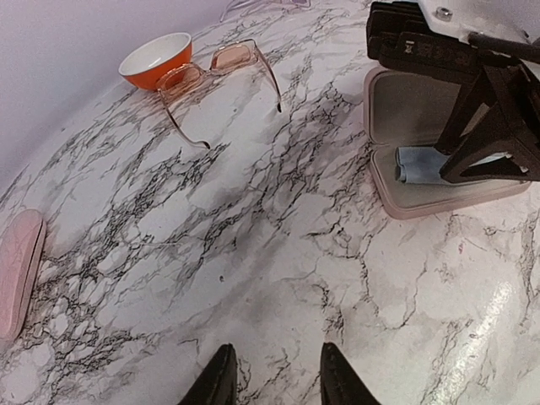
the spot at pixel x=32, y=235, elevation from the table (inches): 1.0
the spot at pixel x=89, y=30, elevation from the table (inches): 4.5
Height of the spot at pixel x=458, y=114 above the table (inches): 3.2
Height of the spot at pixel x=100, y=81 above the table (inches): 0.7
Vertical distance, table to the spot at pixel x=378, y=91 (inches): 2.7
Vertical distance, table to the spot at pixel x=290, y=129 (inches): 0.0
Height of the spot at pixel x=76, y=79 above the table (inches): 2.0
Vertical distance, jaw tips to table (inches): 3.7
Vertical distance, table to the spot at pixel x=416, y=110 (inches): 1.7
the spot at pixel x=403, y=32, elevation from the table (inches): 6.0
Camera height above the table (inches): 7.9
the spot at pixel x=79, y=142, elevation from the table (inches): 0.0
